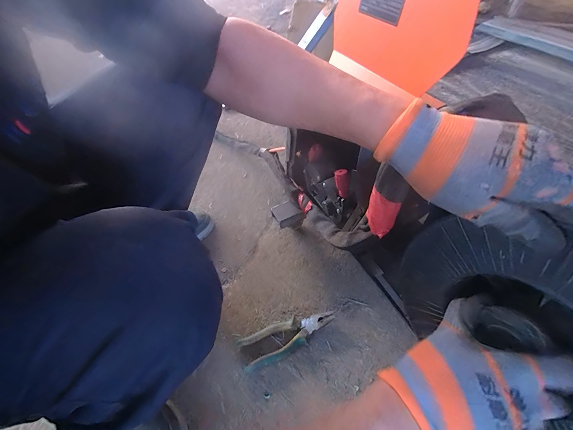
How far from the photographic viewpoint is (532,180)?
0.179 m

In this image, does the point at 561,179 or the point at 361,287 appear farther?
the point at 361,287

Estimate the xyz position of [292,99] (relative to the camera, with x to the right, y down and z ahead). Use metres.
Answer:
(0.006, -0.119, 0.278)

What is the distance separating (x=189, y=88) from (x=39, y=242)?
1.826ft

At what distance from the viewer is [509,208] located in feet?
0.659

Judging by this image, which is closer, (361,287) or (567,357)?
(567,357)

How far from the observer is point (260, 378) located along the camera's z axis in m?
0.498

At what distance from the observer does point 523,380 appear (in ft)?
0.694

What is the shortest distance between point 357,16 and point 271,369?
1.970 ft

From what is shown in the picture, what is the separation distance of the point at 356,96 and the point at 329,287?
1.517ft

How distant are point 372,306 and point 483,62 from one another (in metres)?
1.485

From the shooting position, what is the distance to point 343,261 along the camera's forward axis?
64.2cm

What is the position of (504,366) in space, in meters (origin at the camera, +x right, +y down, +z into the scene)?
(0.179, 0.124, 0.220)

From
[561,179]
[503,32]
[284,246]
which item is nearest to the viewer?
[561,179]

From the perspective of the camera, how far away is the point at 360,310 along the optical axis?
57.1cm

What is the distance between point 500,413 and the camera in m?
0.213

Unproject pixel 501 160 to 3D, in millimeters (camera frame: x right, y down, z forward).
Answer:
(148, -38, 184)

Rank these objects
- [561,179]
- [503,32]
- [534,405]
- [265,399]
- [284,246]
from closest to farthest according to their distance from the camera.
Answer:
[561,179]
[534,405]
[265,399]
[284,246]
[503,32]

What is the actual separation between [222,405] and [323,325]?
0.231m

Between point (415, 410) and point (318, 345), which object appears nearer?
point (415, 410)

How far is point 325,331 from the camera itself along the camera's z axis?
21.60 inches

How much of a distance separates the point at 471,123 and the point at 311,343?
0.471 metres

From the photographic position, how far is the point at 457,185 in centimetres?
20.5
